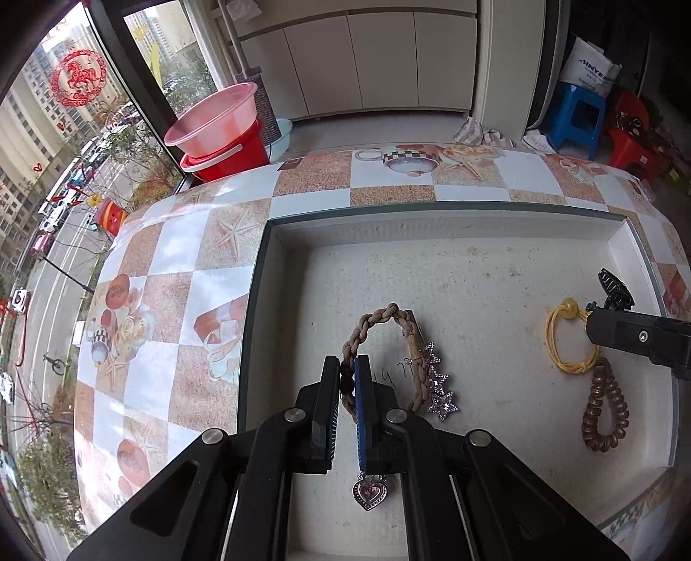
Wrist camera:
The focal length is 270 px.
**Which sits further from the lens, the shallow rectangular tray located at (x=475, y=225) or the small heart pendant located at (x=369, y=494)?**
The shallow rectangular tray

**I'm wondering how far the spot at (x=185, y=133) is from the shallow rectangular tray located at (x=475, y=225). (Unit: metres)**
Approximately 1.130 metres

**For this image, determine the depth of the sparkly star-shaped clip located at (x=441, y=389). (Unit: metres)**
Approximately 0.129 metres

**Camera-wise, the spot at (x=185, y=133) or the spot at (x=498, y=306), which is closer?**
The spot at (x=498, y=306)

